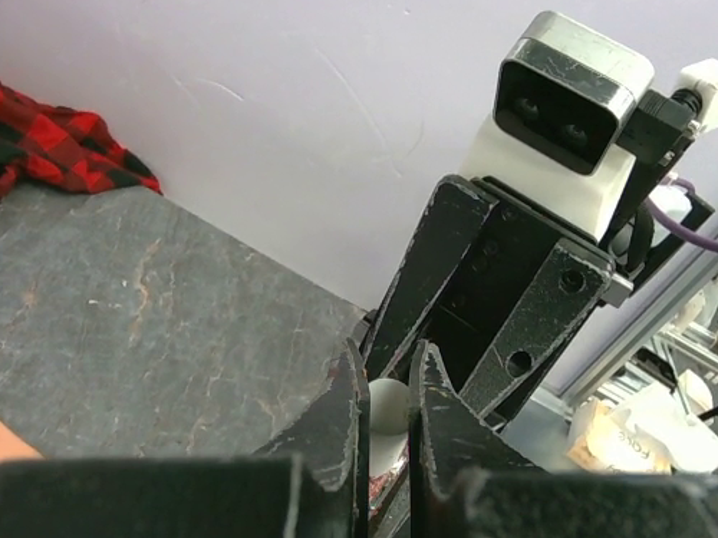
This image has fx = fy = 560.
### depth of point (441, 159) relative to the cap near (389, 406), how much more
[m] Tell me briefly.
Approximately 0.600 meters.

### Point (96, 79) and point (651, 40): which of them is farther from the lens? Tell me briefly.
Point (96, 79).

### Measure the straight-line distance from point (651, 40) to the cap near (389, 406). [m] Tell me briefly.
Close to 0.639 meters.

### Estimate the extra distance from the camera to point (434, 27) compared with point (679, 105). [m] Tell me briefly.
Something like 0.502 meters.

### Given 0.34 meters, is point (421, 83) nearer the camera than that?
No

